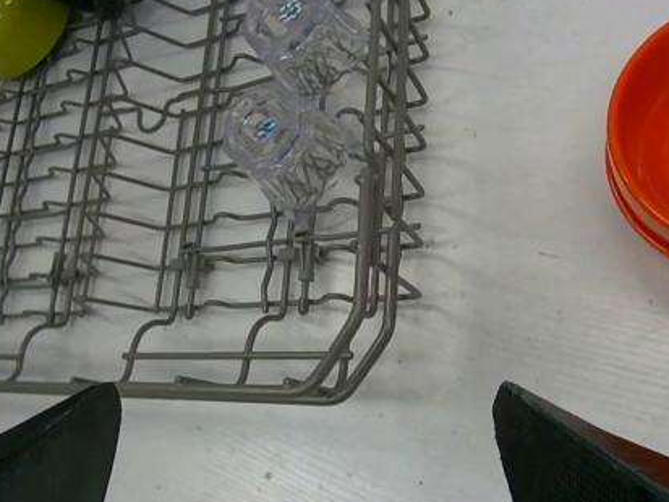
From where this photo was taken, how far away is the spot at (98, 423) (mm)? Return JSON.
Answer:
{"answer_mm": 133}
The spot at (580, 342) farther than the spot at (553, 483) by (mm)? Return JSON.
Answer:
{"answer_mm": 188}
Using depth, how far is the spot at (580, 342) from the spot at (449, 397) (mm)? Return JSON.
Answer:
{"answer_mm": 68}
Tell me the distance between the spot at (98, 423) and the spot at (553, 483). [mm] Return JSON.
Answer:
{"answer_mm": 93}
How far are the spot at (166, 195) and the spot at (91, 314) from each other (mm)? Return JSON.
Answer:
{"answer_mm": 100}
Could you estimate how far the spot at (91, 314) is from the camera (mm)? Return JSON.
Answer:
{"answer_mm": 442}
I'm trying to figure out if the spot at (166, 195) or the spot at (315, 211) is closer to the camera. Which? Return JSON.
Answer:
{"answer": "spot at (315, 211)"}
